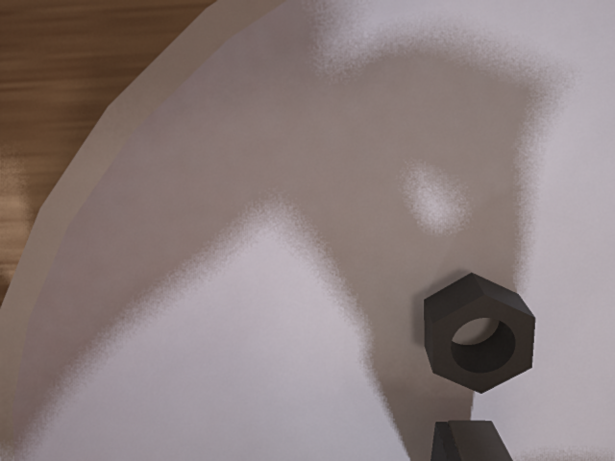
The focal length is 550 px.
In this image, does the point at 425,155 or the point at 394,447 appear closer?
the point at 425,155

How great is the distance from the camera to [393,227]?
91mm

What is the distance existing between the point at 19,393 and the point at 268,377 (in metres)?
0.046

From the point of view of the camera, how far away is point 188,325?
86 mm

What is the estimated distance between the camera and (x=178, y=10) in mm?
84

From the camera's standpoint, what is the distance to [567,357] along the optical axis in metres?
0.099

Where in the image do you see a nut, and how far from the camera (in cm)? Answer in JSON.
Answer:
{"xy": [485, 354], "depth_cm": 9.5}

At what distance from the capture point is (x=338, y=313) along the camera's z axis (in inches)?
3.82

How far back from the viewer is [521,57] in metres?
0.072

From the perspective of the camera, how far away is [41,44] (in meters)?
0.087

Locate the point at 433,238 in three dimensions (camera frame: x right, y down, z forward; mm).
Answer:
(21, 1, 92)

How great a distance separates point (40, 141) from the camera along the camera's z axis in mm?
92

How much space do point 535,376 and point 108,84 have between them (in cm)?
8.9

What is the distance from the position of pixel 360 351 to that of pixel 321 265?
0.018 m

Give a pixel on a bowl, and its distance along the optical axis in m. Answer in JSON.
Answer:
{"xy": [325, 239], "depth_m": 0.092}

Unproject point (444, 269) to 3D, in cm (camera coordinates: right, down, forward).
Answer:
(2.3, 0.7, 9.4)
